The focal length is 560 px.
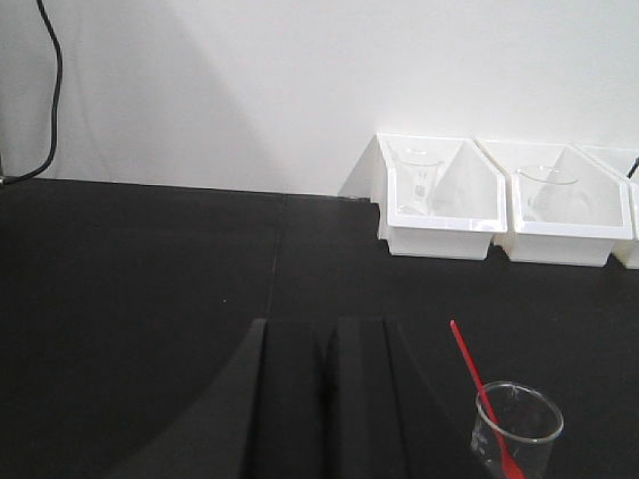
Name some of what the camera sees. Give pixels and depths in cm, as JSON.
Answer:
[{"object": "red spoon", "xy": [487, 408], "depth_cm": 40.1}]

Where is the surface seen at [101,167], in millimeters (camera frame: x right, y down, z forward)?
(-347, -115, 897)

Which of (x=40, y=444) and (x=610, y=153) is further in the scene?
(x=610, y=153)

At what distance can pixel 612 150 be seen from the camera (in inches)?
35.21

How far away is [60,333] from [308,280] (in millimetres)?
267

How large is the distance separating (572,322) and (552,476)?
9.30 inches

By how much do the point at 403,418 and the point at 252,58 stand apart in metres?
0.81

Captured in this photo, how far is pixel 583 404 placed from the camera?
508 mm

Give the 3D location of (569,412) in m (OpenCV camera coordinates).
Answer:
(0.217, 0.150, 0.497)

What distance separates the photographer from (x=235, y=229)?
78.1 cm

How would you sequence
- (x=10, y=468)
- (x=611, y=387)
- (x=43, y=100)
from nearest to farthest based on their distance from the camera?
(x=10, y=468) < (x=611, y=387) < (x=43, y=100)

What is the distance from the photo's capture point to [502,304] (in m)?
0.65

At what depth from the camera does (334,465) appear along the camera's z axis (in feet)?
0.26

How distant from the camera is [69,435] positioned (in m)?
0.44

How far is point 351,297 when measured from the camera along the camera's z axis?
641 millimetres

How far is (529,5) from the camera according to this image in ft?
2.62

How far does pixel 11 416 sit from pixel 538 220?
2.026 feet

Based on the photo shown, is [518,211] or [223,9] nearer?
[518,211]
